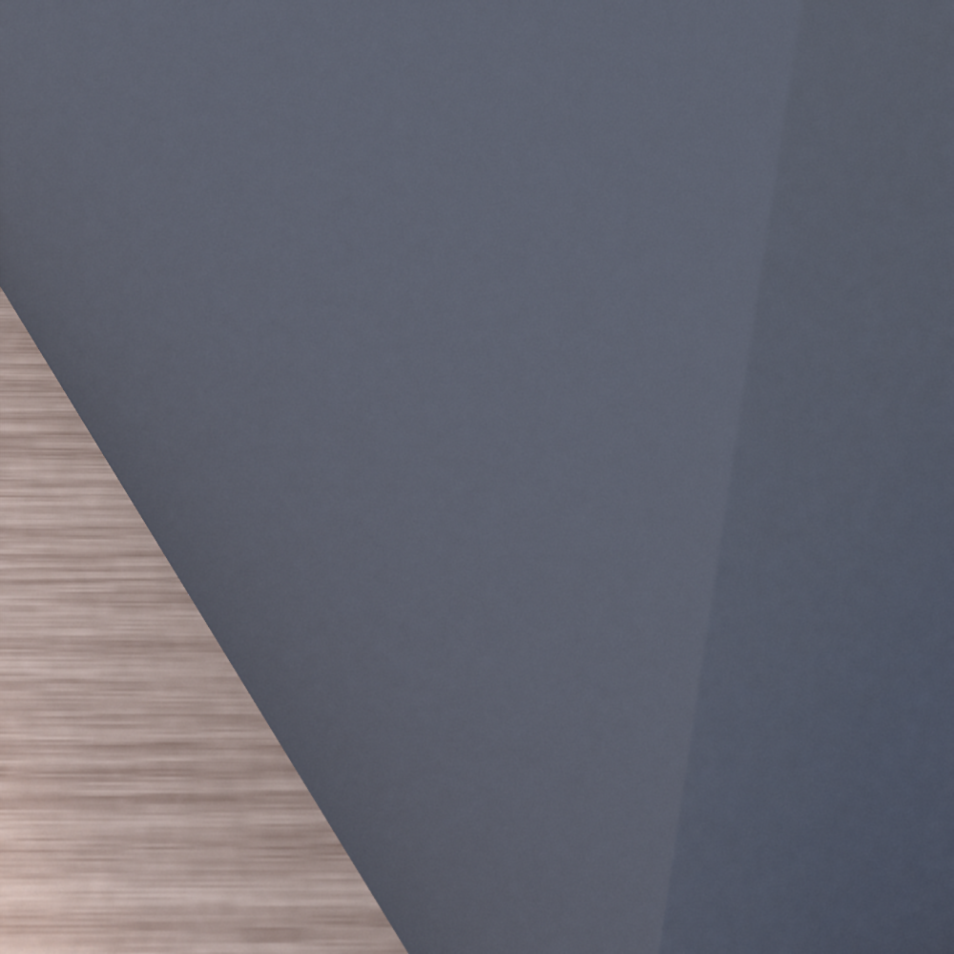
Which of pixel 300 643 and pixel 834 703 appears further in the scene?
pixel 300 643

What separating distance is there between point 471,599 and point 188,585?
146 mm

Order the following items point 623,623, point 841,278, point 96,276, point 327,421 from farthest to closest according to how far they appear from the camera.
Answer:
point 96,276
point 327,421
point 623,623
point 841,278

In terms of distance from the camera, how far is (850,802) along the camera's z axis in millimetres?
238

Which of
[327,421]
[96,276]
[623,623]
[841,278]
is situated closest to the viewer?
[841,278]

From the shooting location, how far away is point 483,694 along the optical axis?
263 millimetres

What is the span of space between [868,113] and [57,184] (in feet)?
0.821

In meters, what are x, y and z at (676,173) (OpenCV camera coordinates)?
(0.018, -0.027, 0.179)

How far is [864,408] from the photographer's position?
191 mm

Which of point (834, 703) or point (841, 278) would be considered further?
point (834, 703)

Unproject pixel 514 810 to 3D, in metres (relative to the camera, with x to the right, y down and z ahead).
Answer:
(0.005, 0.044, 0.266)

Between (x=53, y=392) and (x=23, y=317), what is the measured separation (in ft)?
0.084

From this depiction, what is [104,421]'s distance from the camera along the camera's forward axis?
0.413m

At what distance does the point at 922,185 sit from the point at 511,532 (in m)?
0.079

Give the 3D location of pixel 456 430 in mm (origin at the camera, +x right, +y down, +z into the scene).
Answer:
(-2, -6, 244)

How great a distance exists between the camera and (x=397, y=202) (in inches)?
9.40

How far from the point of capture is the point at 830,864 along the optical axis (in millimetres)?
245

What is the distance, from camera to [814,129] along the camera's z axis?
0.164m

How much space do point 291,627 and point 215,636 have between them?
0.053m

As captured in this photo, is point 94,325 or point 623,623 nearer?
point 623,623

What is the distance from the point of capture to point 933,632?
0.731 ft

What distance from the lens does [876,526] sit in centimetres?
20.4

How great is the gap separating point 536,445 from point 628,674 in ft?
0.090
